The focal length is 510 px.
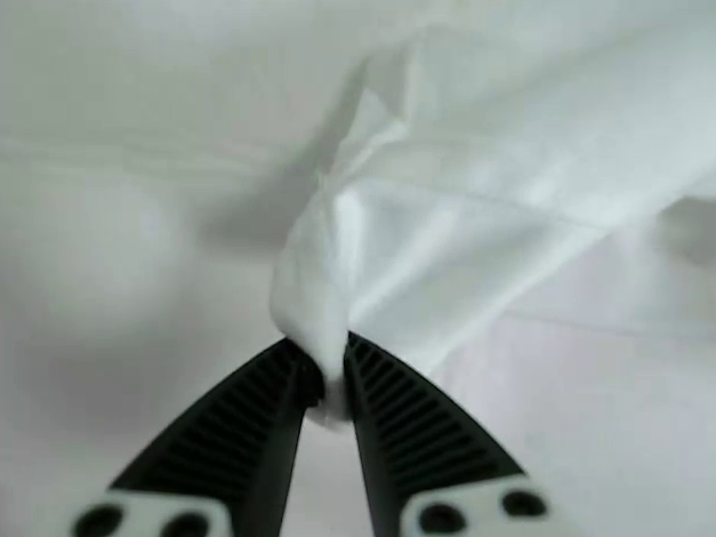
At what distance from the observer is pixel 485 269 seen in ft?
0.557

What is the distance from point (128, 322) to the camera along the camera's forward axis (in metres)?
0.186

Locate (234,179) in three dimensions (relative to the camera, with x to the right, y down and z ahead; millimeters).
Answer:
(-39, -28, 164)

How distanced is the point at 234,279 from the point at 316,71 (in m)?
0.074

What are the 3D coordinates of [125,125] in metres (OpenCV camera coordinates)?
(-0.071, -0.044, 0.157)

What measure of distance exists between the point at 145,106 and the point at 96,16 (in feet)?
0.087

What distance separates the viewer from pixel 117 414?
20.4 cm

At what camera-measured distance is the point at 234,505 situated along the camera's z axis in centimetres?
7.9

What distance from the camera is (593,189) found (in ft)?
0.529

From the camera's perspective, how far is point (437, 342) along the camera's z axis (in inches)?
6.97

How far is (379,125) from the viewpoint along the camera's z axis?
15.5cm

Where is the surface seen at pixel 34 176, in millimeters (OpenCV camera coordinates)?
(-103, -29, 164)

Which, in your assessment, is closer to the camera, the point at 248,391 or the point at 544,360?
the point at 248,391

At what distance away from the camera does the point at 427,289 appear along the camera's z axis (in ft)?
0.560

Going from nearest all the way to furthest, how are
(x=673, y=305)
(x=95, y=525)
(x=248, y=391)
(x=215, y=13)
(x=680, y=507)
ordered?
(x=95, y=525)
(x=248, y=391)
(x=215, y=13)
(x=673, y=305)
(x=680, y=507)

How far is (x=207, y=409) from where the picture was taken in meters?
0.098

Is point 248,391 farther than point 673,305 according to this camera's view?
No

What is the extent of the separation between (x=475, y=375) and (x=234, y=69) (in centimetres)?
13.5

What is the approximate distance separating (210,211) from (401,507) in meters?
0.119

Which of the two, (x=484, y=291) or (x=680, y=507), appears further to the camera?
(x=680, y=507)

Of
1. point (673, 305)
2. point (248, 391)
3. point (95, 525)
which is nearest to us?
point (95, 525)

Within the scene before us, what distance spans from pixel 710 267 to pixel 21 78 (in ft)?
0.753

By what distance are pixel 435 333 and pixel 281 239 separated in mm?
61
